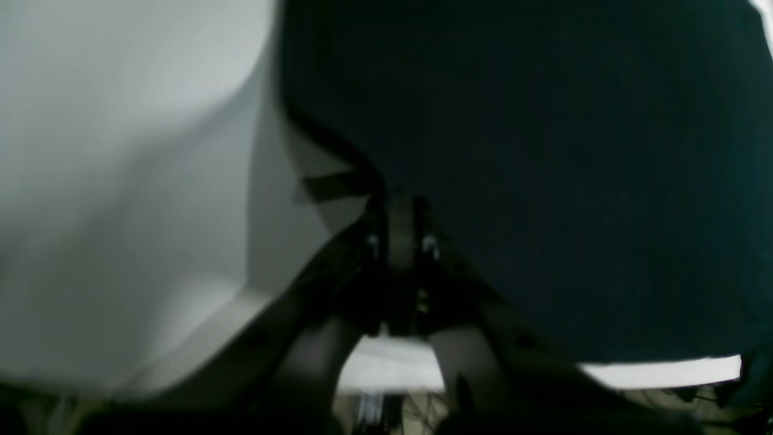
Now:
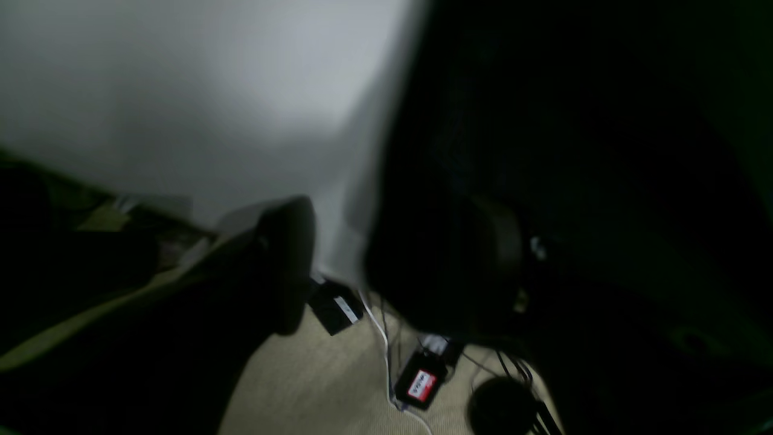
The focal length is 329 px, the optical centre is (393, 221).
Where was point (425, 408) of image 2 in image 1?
out of view
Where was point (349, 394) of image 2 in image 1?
out of view
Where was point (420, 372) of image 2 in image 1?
out of view
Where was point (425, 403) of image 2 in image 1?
out of view
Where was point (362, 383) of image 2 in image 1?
out of view
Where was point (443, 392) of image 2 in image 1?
out of view
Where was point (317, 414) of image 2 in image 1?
out of view
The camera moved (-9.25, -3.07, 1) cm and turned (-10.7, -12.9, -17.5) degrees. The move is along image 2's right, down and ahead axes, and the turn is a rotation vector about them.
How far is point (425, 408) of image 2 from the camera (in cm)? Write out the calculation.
In image 1: out of view, so can't triangulate
Depth ≈ 86.5 cm
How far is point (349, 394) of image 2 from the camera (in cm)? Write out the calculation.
In image 1: out of view, so can't triangulate
Depth ≈ 92.9 cm
